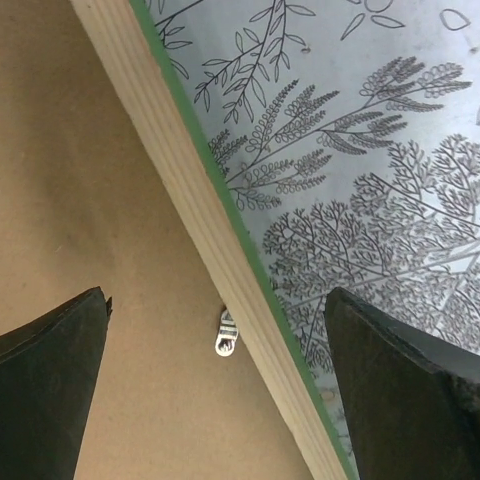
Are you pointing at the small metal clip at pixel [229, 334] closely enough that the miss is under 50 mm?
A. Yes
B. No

A.

